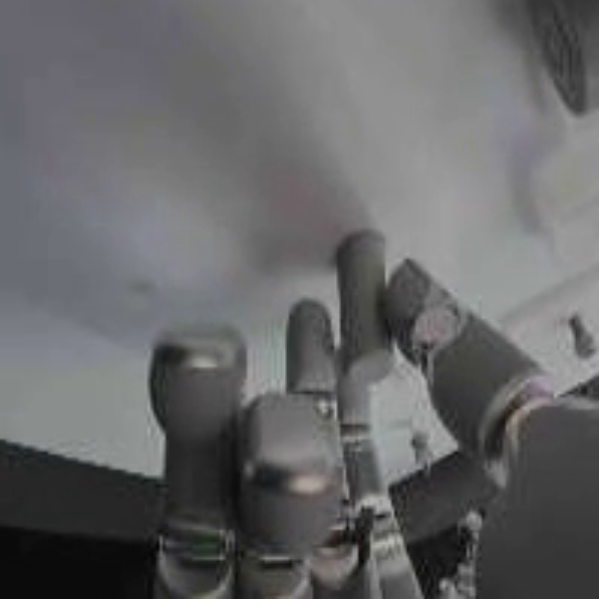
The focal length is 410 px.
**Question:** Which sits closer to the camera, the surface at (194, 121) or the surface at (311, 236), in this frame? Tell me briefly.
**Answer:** the surface at (194, 121)

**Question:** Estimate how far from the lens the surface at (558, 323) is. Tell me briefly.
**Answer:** Roughly 19.8 centimeters from the viewpoint.

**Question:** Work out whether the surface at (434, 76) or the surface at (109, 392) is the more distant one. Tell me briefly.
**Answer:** The surface at (109, 392), by depth.

